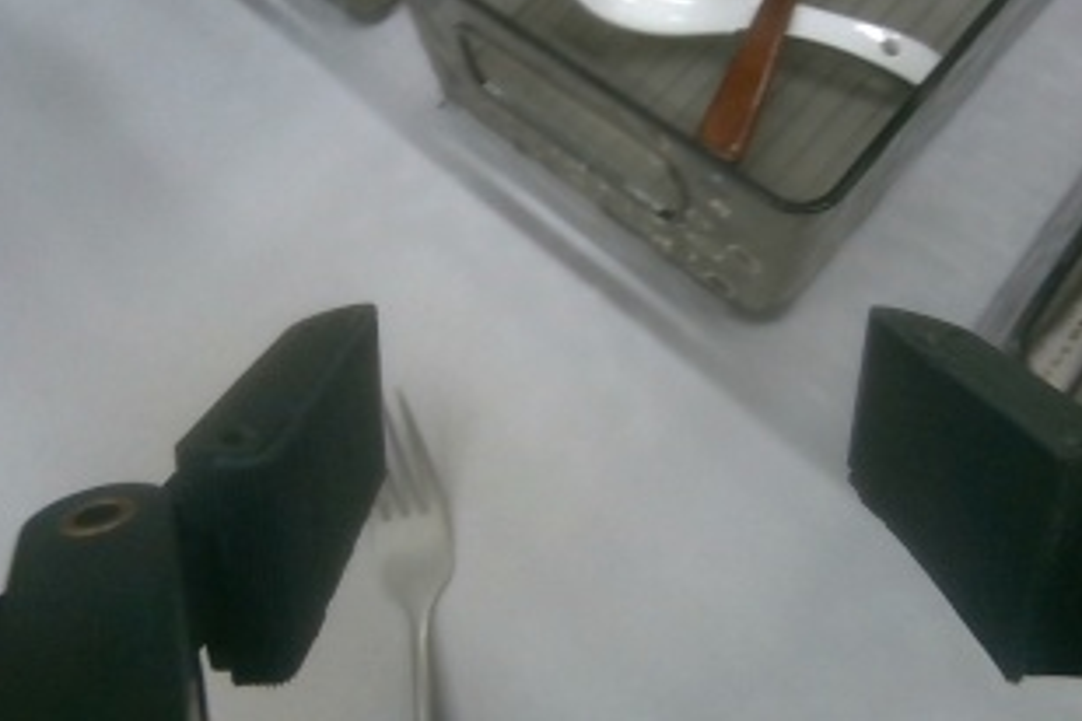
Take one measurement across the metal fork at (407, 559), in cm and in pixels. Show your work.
Physical span ≈ 2.1 cm
Endpoints: (383, 565), (452, 549)
Apparent span = √((452 − 383)² + (565 − 549)²) = 71 px
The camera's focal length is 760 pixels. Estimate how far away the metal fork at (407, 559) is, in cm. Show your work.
Distance = focal length × physical span / apparent span = 760 × 2.1 / 71 = 22.5 cm
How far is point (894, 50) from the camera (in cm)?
24.9
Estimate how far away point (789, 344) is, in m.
0.232
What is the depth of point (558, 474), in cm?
22.8
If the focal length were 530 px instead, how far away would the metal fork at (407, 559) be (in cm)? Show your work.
Distance = focal length × physical span / apparent span = 530 × 2.1 / 71 = 15.7 cm
